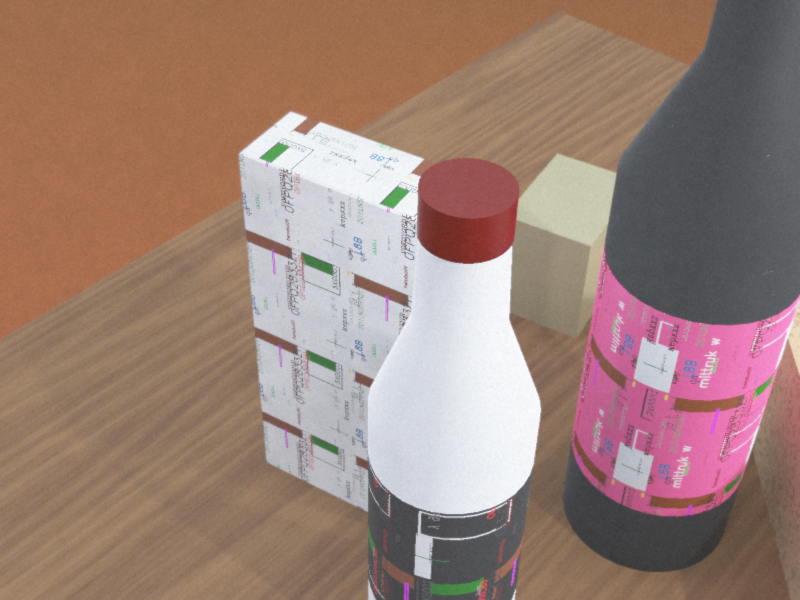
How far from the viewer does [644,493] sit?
19.41 inches

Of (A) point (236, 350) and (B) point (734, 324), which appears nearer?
(B) point (734, 324)

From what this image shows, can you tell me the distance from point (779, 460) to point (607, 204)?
16.1 cm

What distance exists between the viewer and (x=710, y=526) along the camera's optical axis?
0.513 metres

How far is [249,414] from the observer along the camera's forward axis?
1.944ft

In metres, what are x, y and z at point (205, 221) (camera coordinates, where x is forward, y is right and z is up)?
(0.708, -0.116, 0.047)

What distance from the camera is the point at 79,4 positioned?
2.741 metres

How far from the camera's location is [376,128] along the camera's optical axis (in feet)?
2.575

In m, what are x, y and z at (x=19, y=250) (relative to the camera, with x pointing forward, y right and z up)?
(2.076, -0.667, 0.087)

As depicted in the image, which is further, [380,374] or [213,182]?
[213,182]

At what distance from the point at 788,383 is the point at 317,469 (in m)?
0.217

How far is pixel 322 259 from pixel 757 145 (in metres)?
0.167

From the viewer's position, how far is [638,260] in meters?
0.426

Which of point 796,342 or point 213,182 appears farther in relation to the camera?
point 213,182

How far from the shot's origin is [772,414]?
550 millimetres

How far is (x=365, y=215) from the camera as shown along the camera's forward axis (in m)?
0.432

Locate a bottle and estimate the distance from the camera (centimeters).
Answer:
[453, 404], 38.0 centimeters

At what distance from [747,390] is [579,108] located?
39.0 cm
